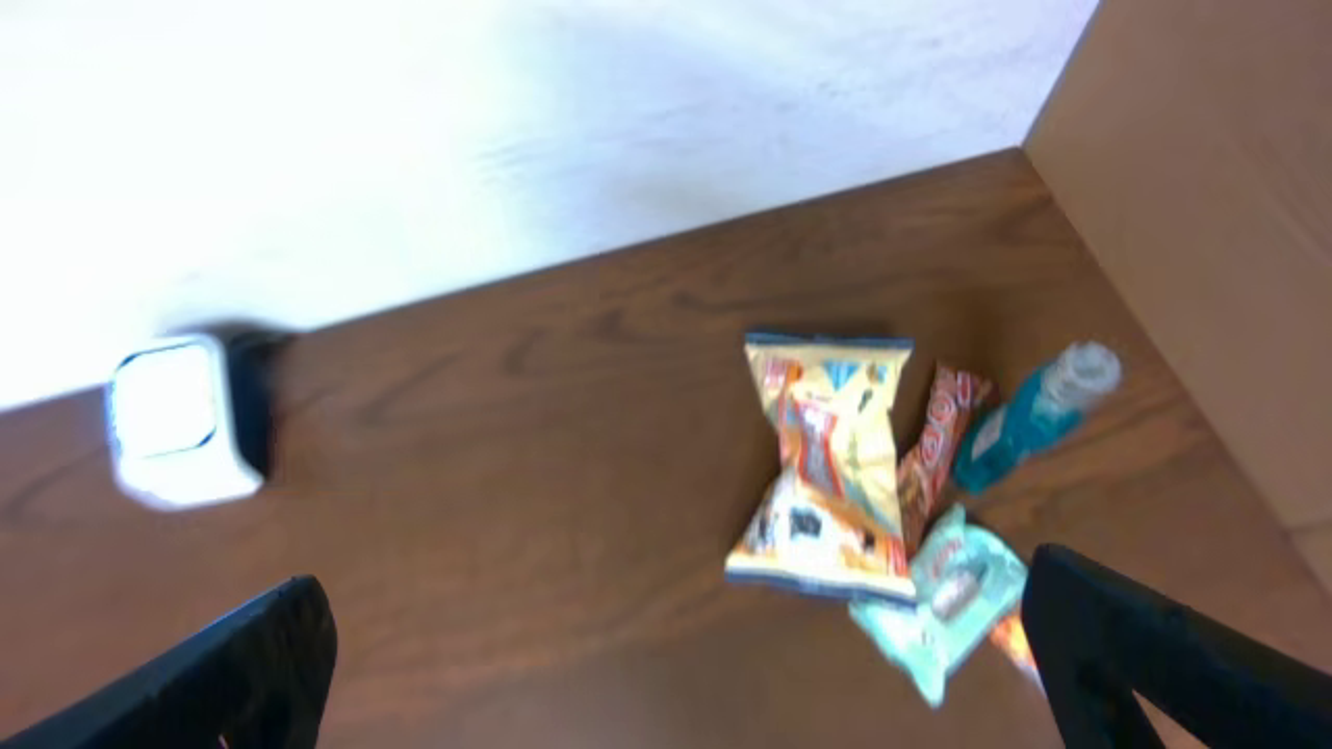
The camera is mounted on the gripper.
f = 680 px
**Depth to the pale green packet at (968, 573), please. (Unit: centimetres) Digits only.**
49.5

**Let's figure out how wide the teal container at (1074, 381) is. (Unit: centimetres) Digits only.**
3.8

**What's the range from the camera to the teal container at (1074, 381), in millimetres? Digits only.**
407

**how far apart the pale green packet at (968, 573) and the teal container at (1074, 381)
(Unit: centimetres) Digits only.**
16.9

